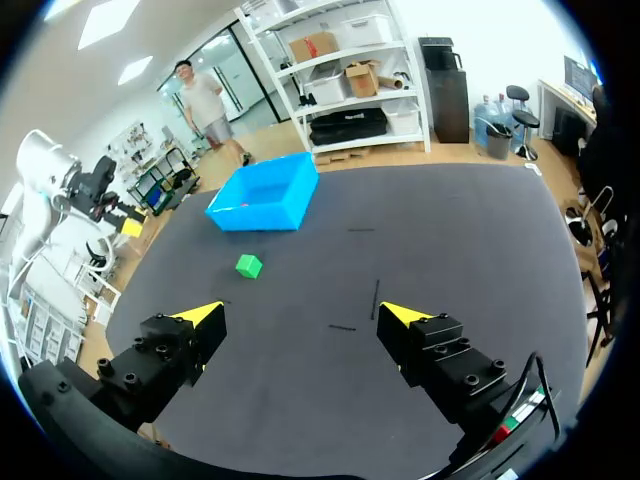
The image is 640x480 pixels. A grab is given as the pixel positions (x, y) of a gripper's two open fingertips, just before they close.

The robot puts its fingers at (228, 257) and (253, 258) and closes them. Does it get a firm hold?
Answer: No

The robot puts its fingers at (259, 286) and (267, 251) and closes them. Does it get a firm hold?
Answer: No

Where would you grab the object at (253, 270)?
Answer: [[247, 286], [256, 253]]

